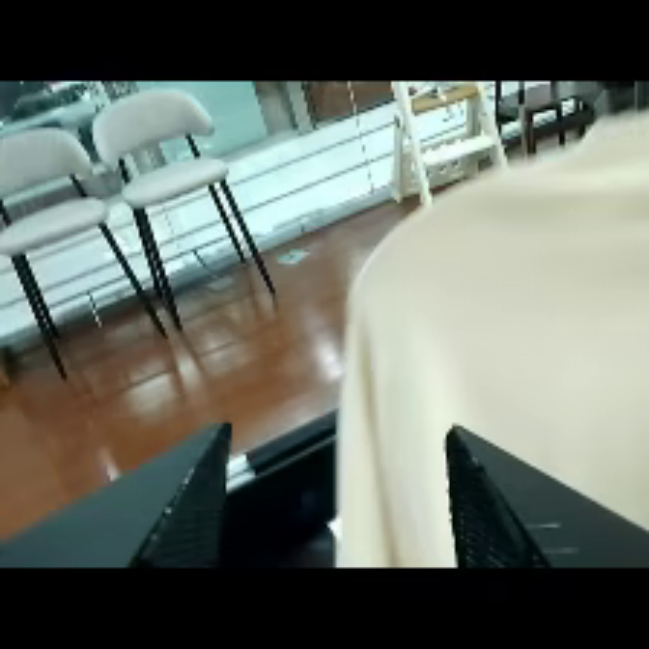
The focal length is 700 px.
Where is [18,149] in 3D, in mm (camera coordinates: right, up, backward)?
(-1113, 708, -2634)

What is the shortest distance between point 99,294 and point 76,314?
0.135 m

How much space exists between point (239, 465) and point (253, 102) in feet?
9.592

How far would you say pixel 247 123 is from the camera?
3.615 metres

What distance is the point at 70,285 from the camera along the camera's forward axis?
121.30 inches

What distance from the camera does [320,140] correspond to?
3551mm

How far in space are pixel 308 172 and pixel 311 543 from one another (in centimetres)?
286.2

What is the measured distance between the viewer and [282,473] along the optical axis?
39.91 inches

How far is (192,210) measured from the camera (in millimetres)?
3246

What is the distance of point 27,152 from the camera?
8.687 ft

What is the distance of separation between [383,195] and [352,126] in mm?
396

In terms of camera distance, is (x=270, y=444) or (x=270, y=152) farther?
(x=270, y=152)

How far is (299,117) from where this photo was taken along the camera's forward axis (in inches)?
142.25

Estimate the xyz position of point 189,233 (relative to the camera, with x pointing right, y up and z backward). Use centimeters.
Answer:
(-57.5, 48.2, -327.1)

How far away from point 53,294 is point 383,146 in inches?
70.77

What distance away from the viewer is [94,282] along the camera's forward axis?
3.101 meters

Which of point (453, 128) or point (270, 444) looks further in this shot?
point (453, 128)

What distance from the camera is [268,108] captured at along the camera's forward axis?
3622 millimetres

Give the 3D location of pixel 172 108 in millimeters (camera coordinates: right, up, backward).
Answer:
(-548, 892, -2726)

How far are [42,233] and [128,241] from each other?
1.748 ft
